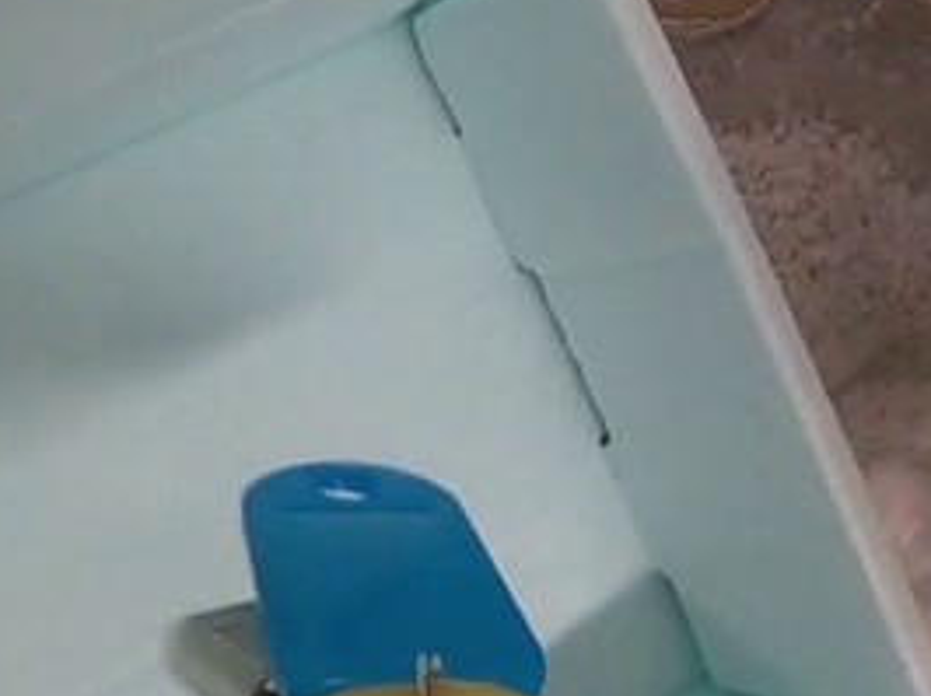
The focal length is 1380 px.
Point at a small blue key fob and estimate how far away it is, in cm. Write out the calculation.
Position in the image: (376, 578)
Opposite edges: (256, 587), (498, 577)
Apparent size = √((498 − 256)² + (587 − 577)²) = 242 px
Physical size ≈ 2.3 cm
Distance from the camera = focal length × physical size ÷ apparent size = 1380 × 2.3 ÷ 242 = 13.1 cm
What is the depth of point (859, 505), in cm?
14.9
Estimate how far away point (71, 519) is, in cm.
16.1
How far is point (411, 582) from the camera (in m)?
0.13
